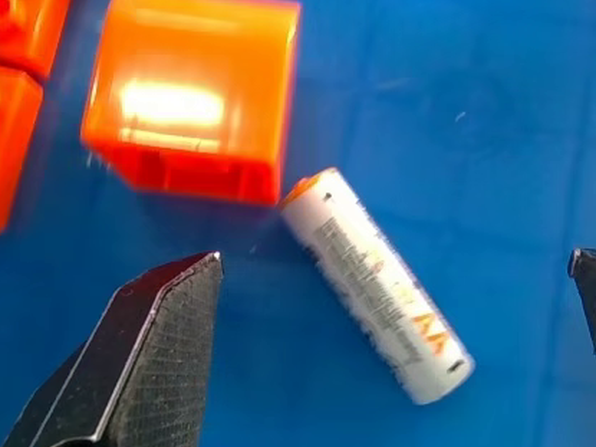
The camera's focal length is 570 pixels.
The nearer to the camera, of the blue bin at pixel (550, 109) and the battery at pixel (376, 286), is the battery.
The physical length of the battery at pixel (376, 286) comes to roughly 5.6 cm.
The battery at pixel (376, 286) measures 1.6 cm across.
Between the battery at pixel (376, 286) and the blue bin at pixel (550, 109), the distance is 6.9 cm.
